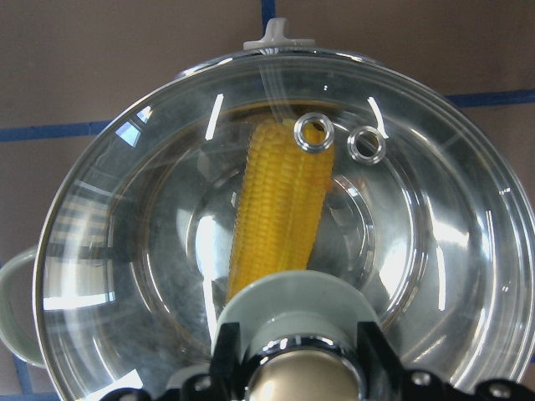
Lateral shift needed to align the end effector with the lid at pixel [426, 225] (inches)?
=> Right: 3.4 in.
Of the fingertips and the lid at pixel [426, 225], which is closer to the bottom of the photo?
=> The fingertips.
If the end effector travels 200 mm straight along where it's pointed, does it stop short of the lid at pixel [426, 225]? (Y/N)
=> N.
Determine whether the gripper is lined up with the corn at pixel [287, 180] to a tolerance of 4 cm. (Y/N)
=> N.
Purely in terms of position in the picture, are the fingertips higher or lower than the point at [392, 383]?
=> Higher.
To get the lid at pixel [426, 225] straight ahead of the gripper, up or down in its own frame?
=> Up.
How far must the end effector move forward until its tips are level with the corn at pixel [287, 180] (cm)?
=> 6.0 cm.
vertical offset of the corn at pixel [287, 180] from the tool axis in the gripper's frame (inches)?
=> Up: 2.6 in.
